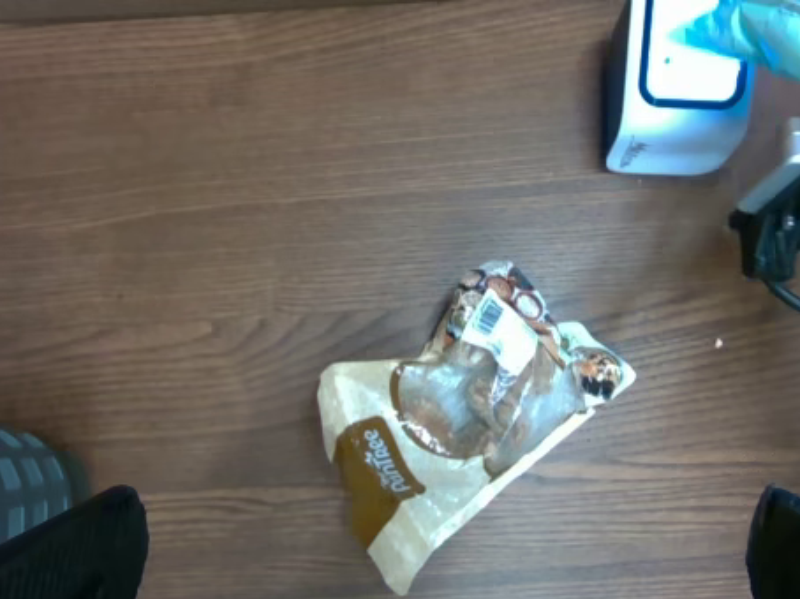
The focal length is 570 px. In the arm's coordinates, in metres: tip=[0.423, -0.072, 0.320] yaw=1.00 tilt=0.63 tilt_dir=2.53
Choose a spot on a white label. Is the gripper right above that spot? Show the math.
White label: at (497, 332)
Where the gripper would land: (424, 445)
Error right in the image ≈ 0.047 m
Error up in the image ≈ 0.073 m
Image right, in the arm's axes = (cos(yaw), sin(yaw)) = (cos(1.00), sin(1.00)) = (0.540, 0.841)
Image up, in the arm's axes = (-sin(yaw), cos(yaw)) = (-0.841, 0.540)
Move = error right * image right + error up * image up = 0.047 * (0.540, 0.841) + 0.073 * (-0.841, 0.540) = (-0.036, 0.079) m
Goal = tip + move = (0.423, -0.072) + (-0.036, 0.079) = (0.387, 0.007) m
Length of the move = sqrt((-0.036)^2 + 0.079^2) = 0.087 m
Lined up (within 0.02 m)? 0.087 >= 0.02, so no
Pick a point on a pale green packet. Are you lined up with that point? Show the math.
Pale green packet: at (767, 32)
Where the gripper would land: (424, 445)
Error right in the image ≈ 0.185 m
Error up in the image ≈ 0.228 m
Image right, in the arm's axes = (cos(yaw), sin(yaw)) = (cos(1.00), sin(1.00)) = (0.540, 0.841)
Image up, in the arm's axes = (-sin(yaw), cos(yaw)) = (-0.841, 0.540)
Move = error right * image right + error up * image up = 0.185 * (0.540, 0.841) + 0.228 * (-0.841, 0.540) = (-0.092, 0.279) m
Goal = tip + move = (0.423, -0.072) + (-0.092, 0.279) = (0.331, 0.207) m
Length of the move = sqrt((-0.092)^2 + 0.279^2) = 0.294 m
Lined up (within 0.02 m)? 0.294 >= 0.02, so no
